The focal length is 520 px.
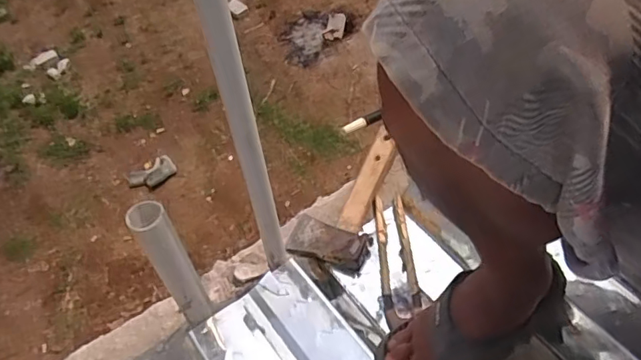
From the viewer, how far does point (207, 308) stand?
0.569 meters

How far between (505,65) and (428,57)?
0.027 meters

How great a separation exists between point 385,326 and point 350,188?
192mm

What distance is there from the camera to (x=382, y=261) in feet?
2.099

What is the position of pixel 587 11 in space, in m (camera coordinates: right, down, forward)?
(0.082, -0.052, 0.157)

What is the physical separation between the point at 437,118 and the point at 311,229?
48.2cm

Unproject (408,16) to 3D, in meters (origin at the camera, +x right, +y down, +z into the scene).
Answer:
(0.033, -0.060, 0.187)

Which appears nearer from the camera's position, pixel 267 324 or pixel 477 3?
pixel 477 3

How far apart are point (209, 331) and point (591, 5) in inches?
19.98

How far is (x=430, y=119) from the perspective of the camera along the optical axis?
0.639 feet

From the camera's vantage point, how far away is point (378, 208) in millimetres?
671

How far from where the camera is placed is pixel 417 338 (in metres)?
0.515

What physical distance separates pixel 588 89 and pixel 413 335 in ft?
1.307

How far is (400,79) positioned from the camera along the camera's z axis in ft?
0.620

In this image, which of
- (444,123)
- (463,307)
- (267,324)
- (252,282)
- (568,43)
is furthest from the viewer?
(252,282)

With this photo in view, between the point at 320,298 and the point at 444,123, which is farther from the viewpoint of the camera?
the point at 320,298

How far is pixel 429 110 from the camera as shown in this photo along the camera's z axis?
7.54 inches

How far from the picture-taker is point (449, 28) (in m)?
0.178

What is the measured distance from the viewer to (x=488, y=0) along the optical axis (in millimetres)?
167

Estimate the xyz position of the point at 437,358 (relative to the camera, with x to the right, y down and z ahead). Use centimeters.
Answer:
(11.1, 16.9, 49.5)

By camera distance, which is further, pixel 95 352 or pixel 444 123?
pixel 95 352

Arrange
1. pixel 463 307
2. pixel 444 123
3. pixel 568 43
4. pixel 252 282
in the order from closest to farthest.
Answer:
pixel 568 43 < pixel 444 123 < pixel 463 307 < pixel 252 282
